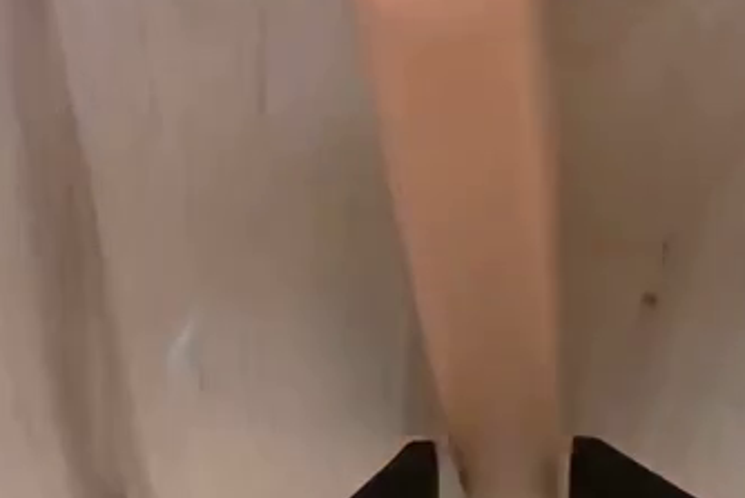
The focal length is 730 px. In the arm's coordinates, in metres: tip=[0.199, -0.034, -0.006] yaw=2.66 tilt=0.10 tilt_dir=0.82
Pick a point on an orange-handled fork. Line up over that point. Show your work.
Orange-handled fork: at (471, 291)
Where the gripper would land: (510, 450)
Gap right in the image ≈ -0.007 m
Gap up in the image ≈ 0.026 m
Image right, in the arm's axes = (cos(yaw), sin(yaw)) = (cos(2.66), sin(2.66)) = (-0.886, 0.463)
Image up, in the arm's axes = (-sin(yaw), cos(yaw)) = (-0.463, -0.886)
Move = gap right × image right + gap up × image up = -0.007 × (-0.886, 0.463) + 0.026 × (-0.463, -0.886) = (-0.006, -0.026) m
Goal = tip + move = (0.199, -0.034) + (-0.006, -0.026) = (0.193, -0.060) m
Distance to move = √((-0.006)² + (-0.026)²) = 0.027 m
Lined up to begin with (within 0.02 m)? 0.027 ≥ 0.02, so no
